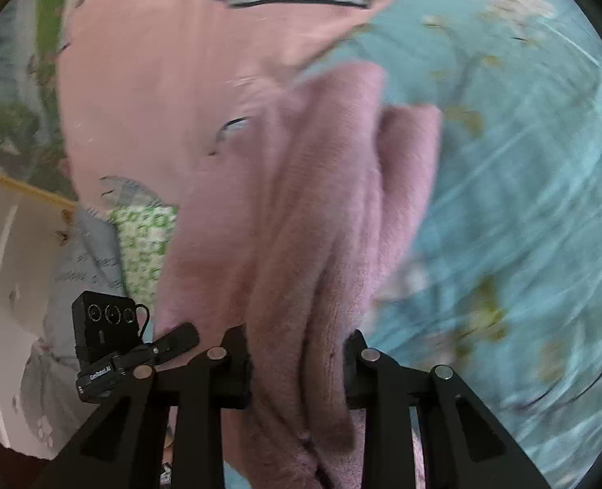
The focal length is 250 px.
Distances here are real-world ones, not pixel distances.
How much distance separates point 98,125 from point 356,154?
39.0 cm

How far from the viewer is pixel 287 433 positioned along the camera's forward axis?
0.231ft

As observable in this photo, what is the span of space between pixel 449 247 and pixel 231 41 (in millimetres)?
262

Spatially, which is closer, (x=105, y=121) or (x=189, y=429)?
(x=189, y=429)

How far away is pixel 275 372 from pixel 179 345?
11.5cm

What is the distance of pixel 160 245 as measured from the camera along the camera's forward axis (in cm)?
53.1

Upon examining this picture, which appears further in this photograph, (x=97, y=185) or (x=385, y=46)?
(x=97, y=185)

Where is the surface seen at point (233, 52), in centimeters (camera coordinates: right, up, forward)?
(-6.8, 20.2, 19.6)

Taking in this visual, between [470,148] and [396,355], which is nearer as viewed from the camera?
[470,148]

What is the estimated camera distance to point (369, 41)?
141mm

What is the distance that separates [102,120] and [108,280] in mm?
488

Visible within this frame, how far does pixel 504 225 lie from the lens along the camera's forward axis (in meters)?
0.084

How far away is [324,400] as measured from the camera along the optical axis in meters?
0.069

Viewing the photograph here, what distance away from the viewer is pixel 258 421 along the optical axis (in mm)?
73

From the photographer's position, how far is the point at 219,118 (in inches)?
11.27

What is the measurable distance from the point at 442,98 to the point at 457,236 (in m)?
0.077

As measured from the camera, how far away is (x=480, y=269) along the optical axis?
94 millimetres

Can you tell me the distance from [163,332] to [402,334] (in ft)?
0.546

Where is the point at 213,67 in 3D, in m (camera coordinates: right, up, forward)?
(-0.093, 0.195, 0.210)

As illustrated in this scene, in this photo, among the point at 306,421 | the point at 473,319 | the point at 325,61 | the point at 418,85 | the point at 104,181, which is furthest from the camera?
the point at 104,181

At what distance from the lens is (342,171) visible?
0.095m

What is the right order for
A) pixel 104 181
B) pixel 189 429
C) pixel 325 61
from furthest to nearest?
pixel 104 181 → pixel 325 61 → pixel 189 429

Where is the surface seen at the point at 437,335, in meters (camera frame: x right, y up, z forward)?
(0.072, -0.047, 0.110)
